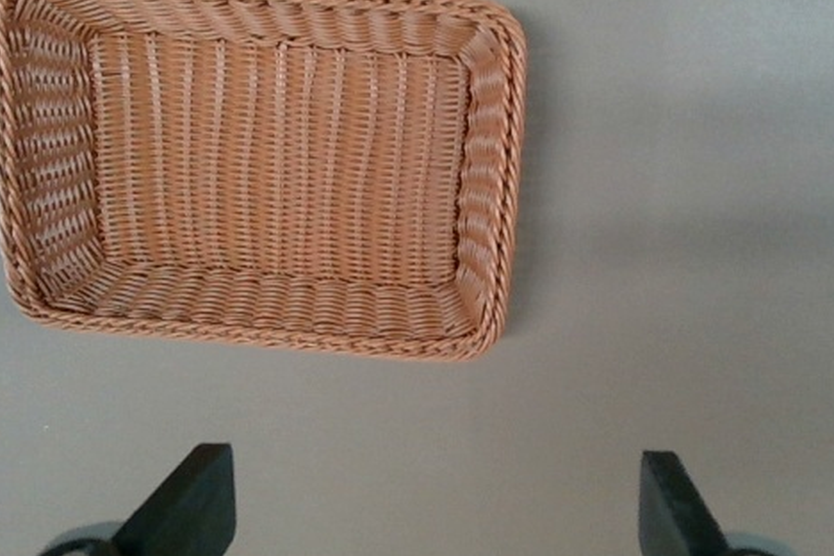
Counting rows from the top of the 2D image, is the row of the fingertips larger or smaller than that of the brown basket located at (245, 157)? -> The row number is larger for the fingertips.
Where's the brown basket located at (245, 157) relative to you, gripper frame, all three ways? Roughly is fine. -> Estimate: 17 centimeters left, 8 centimeters up and 36 centimeters forward.
